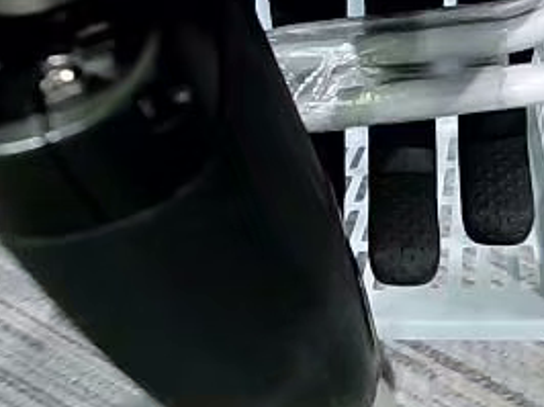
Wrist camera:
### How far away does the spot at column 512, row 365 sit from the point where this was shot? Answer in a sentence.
In camera coordinates, the spot at column 512, row 365 has a depth of 58.2cm.

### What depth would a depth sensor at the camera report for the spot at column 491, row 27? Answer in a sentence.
The distance from the camera to the spot at column 491, row 27 is 9.7cm.

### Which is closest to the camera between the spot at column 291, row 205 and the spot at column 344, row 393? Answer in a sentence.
Checking the spot at column 291, row 205 against the spot at column 344, row 393, the one with less depth is the spot at column 291, row 205.

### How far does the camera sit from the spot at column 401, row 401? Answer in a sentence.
The camera is separated from the spot at column 401, row 401 by 59.1cm.

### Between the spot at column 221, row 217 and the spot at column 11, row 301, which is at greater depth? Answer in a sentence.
Between the spot at column 11, row 301 and the spot at column 221, row 217, the one that lies farther from the camera is the spot at column 11, row 301.

